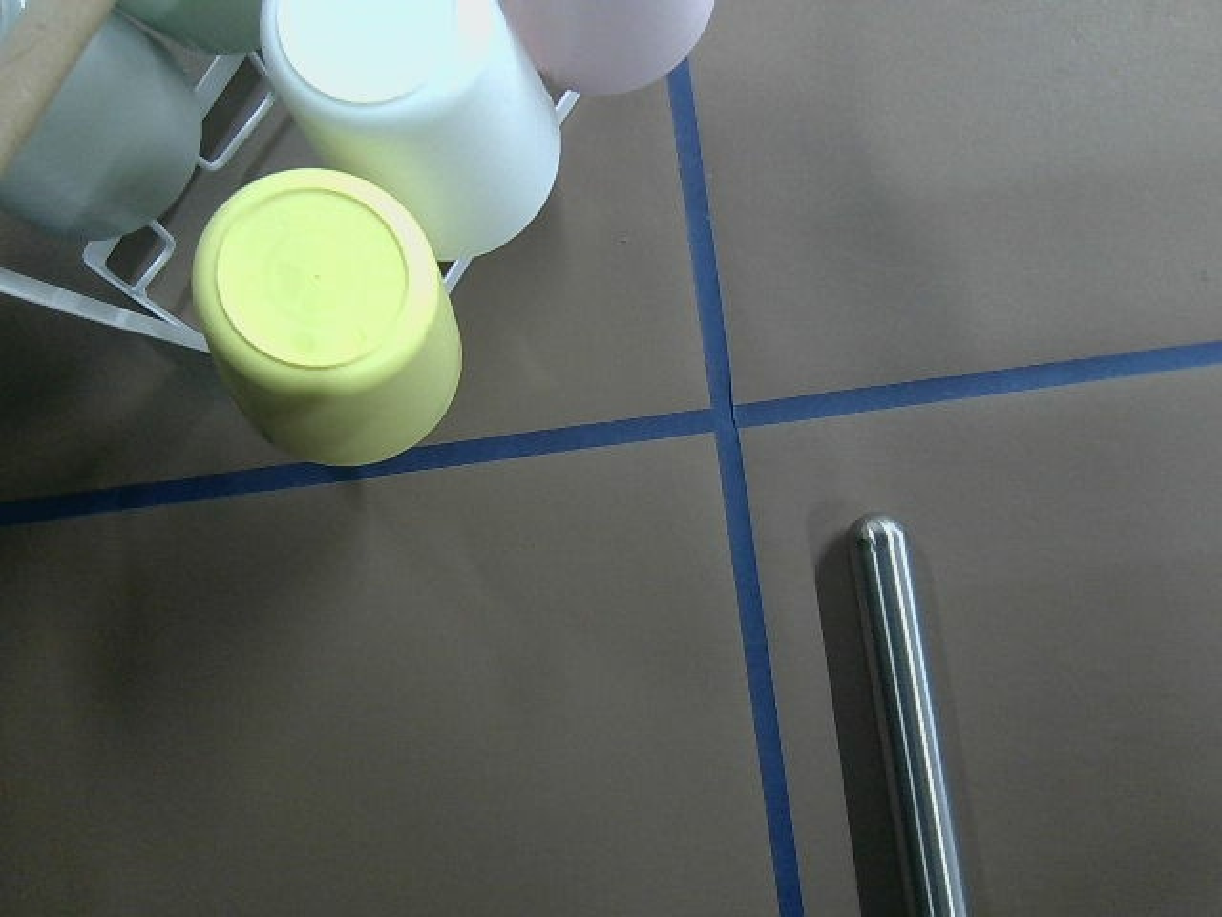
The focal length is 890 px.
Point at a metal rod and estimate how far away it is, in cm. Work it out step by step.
Location: (881, 543)
Edge pixels: (887, 721), (934, 713)
Apparent span = √((934 - 887)² + (721 - 713)²) = 48 px
Physical span ≈ 1.8 cm
Depth = focal length · physical span / apparent span = 890 · 1.8 / 48 = 33.4 cm
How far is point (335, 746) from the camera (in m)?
0.364
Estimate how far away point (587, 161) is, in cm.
36.8
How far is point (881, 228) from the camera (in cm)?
36.7
